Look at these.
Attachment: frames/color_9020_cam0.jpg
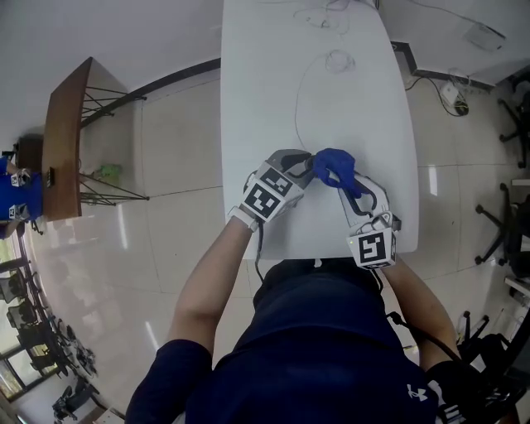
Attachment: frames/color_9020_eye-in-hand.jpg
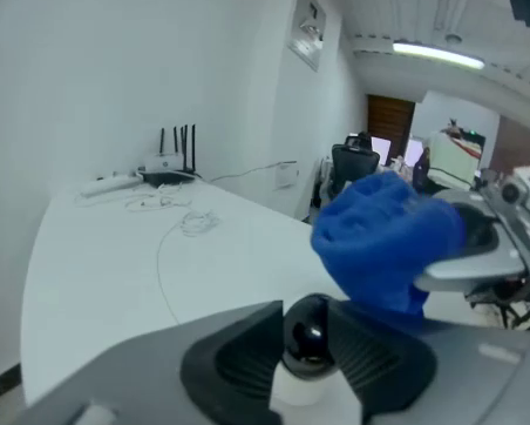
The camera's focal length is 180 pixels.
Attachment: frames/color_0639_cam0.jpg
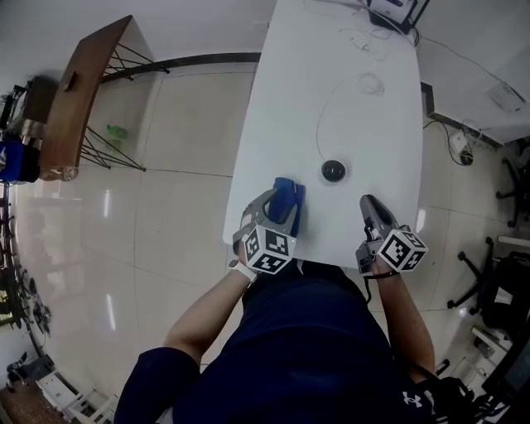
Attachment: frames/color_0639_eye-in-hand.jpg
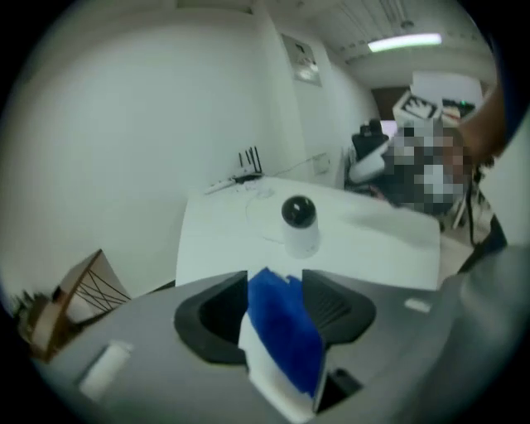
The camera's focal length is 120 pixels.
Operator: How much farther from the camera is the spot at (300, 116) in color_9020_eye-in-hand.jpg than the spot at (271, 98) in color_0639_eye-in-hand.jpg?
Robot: 11.3 inches
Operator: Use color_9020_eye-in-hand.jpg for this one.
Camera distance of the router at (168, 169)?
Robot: About 24.8 inches
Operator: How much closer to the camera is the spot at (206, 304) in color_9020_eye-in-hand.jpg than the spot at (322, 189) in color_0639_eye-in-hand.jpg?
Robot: 10.0 inches
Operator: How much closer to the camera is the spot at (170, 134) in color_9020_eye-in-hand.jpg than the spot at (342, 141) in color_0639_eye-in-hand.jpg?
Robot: 25.9 inches
